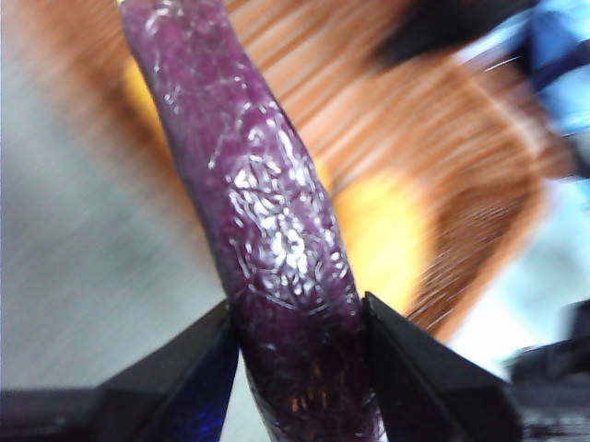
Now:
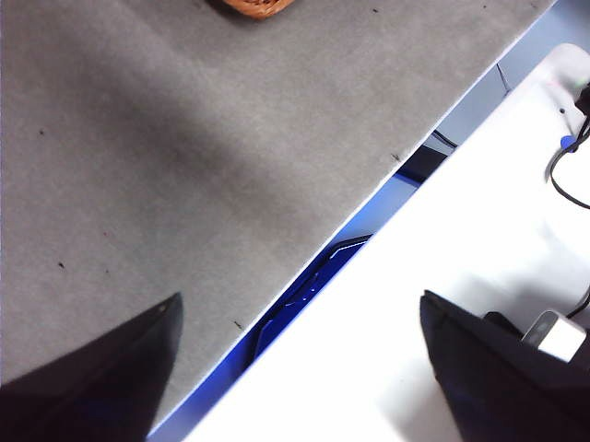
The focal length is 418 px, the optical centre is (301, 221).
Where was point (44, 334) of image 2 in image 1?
out of view
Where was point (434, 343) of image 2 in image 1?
on the gripper
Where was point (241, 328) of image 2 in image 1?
out of view
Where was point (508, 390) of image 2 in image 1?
on the gripper
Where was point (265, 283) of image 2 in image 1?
out of view
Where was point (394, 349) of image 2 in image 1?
out of view
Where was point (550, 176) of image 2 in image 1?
out of view
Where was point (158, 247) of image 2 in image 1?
out of view
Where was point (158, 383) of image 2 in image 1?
on the gripper
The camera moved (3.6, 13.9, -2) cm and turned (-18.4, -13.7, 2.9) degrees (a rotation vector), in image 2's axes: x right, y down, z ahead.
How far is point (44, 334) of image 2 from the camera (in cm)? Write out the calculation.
In image 1: out of view, so can't triangulate
Depth by eye ≈ 34.0 cm
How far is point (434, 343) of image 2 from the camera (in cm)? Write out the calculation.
In image 1: it moves with the camera, so can't triangulate
Depth by eye ≈ 11.9 cm
